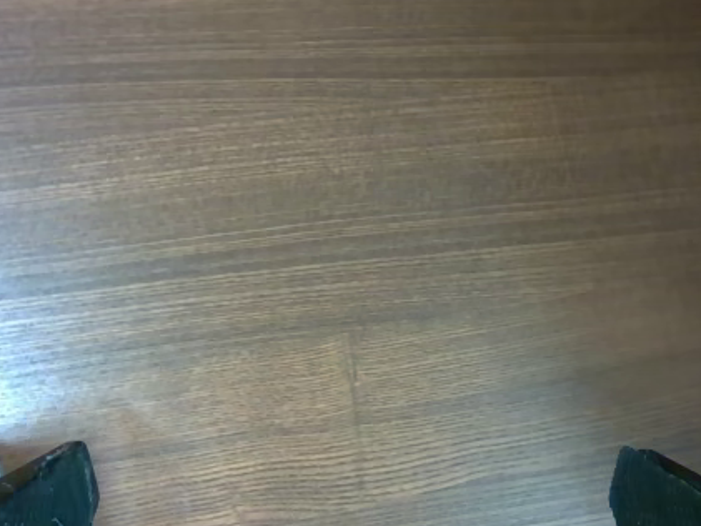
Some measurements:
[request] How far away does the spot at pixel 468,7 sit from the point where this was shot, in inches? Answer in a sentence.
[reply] The camera is separated from the spot at pixel 468,7 by 15.2 in.
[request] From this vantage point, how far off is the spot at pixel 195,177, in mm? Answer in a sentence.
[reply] In camera coordinates, the spot at pixel 195,177 has a depth of 343 mm.
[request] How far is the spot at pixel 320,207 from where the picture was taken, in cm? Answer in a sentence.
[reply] The depth of the spot at pixel 320,207 is 34.6 cm.
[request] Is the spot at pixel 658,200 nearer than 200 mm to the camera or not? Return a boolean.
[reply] false
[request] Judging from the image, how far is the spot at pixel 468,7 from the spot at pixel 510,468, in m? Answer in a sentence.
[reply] Between the spot at pixel 468,7 and the spot at pixel 510,468, the distance is 0.315 m.
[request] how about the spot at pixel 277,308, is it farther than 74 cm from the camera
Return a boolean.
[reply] false
